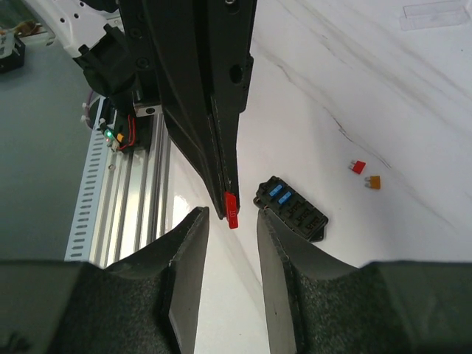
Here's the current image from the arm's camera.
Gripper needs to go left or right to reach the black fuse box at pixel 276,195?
The black fuse box at pixel 276,195? right.

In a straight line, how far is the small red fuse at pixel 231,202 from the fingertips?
About 0.7 inches straight-line.

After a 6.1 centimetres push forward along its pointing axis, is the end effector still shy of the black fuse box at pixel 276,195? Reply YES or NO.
YES

